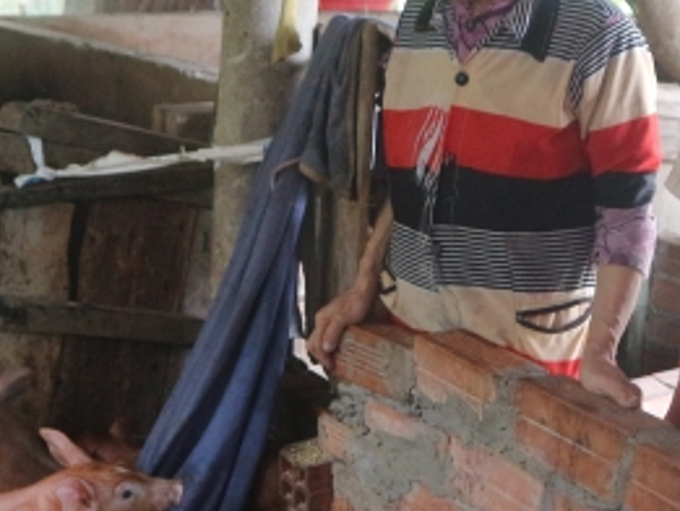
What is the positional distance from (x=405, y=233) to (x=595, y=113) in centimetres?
57

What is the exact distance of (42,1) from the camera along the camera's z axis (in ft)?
29.6

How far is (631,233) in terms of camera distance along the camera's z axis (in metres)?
2.48

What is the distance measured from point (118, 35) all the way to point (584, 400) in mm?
4705

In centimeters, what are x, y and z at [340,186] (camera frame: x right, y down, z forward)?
(0, -18, 325)

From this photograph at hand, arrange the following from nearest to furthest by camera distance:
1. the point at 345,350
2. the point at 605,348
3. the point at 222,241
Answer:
1. the point at 605,348
2. the point at 345,350
3. the point at 222,241

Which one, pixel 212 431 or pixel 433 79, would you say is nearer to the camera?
pixel 433 79

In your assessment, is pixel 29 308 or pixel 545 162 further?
pixel 29 308

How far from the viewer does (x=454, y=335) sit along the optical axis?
2.76 meters

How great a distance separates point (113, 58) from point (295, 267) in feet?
7.46

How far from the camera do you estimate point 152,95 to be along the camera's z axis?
513cm

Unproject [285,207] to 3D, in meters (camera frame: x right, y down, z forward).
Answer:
(-0.15, -0.13, 3.39)

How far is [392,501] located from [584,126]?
39.9 inches

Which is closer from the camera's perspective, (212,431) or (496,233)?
(496,233)

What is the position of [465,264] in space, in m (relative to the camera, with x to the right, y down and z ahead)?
(0.28, 0.02, 2.74)

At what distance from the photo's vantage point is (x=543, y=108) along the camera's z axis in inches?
100

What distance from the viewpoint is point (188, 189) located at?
4238mm

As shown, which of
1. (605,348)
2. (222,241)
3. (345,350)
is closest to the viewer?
(605,348)

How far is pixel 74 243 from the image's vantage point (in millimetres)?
4187

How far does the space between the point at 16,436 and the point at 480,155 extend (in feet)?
6.34

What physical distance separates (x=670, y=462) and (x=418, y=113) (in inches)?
39.0

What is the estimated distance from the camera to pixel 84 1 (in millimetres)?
9047

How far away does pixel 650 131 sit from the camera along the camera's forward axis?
2.47 m
